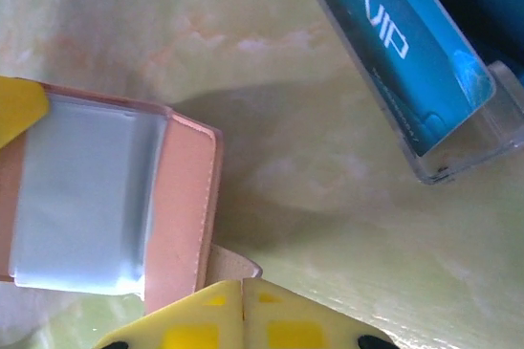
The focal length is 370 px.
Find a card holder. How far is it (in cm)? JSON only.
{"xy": [173, 250], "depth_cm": 14.8}
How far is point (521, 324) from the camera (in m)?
0.101
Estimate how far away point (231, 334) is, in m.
0.066
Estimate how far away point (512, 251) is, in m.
0.102
